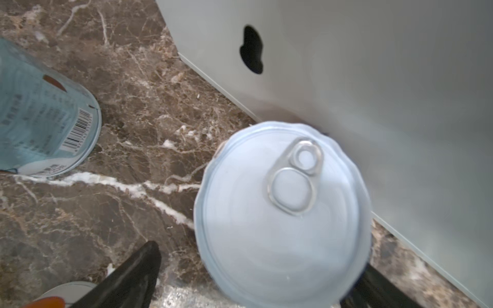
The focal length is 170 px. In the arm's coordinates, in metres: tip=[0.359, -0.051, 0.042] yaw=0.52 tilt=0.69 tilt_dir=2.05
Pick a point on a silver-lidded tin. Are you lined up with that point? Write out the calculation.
Silver-lidded tin: at (282, 213)
Spot straight below the gripper: (242, 253)
Gap right in the picture ~ 0.016 m
Gap up in the picture ~ 0.022 m
Picture right, in the arm's axes = (cos(yaw), sin(yaw)) = (cos(0.52), sin(0.52)) = (0.868, 0.497)
Picture up, in the arm's axes = (-sin(yaw), cos(yaw)) = (-0.497, 0.868)
Move = gap right * picture right + gap up * picture up = 0.016 * (0.868, 0.497) + 0.022 * (-0.497, 0.868) = (0.003, 0.027) m
Goal = tip + move = (0.359, -0.051) + (0.003, 0.027) = (0.362, -0.024) m
Length of the move = sqrt(0.003**2 + 0.027**2) = 0.027 m
Lined up (within 0.02 m)? 0.027 >= 0.02, so no
